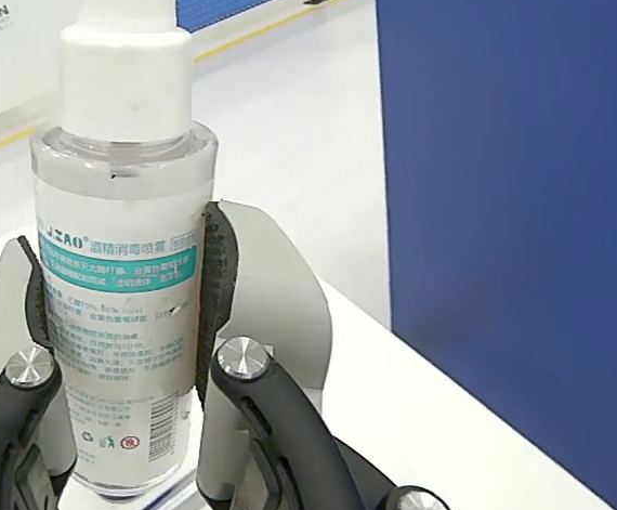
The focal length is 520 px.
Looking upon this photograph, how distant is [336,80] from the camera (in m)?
2.351

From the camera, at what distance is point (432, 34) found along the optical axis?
23.83 inches

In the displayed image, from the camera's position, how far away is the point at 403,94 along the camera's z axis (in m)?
0.688

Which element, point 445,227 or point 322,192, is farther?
point 322,192

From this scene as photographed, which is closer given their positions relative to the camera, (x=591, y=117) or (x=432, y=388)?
(x=432, y=388)

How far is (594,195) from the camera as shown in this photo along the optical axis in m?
0.559

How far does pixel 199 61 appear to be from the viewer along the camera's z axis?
2.843 meters

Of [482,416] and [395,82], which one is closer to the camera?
[482,416]

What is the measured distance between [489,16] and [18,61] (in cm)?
258.0

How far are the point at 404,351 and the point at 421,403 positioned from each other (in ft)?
0.128

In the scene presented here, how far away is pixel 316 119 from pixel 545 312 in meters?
1.547

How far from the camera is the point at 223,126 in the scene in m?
2.174

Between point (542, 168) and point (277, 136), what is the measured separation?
1530 millimetres

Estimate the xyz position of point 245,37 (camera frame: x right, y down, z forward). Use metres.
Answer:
(-0.385, -1.282, 3.059)

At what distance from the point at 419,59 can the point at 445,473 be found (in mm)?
491

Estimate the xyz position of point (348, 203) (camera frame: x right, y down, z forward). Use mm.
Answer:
(106, -148, 1657)

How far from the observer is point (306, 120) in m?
2.090

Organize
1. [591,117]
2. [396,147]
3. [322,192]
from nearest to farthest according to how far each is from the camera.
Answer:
[591,117], [396,147], [322,192]

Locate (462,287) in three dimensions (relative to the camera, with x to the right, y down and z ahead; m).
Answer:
(0.207, 0.049, 0.789)

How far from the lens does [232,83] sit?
2.516 metres

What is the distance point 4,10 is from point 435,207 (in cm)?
249.3

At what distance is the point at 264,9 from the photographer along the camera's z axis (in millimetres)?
3216

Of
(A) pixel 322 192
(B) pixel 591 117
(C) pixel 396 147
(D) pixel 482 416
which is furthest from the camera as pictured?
(A) pixel 322 192
